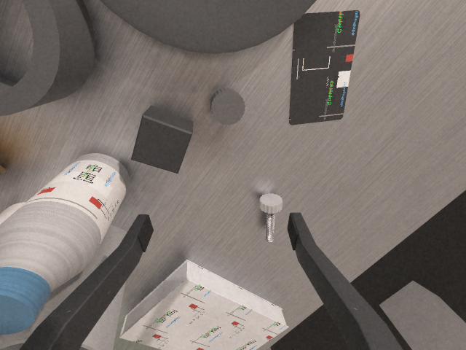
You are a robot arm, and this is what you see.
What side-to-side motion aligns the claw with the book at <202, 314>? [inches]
1.2 in left
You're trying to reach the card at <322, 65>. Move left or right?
right
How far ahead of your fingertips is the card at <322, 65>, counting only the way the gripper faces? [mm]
112 mm
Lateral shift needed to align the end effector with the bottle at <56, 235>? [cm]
8.6 cm left
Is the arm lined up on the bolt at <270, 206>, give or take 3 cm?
no
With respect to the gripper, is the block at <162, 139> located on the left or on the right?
left
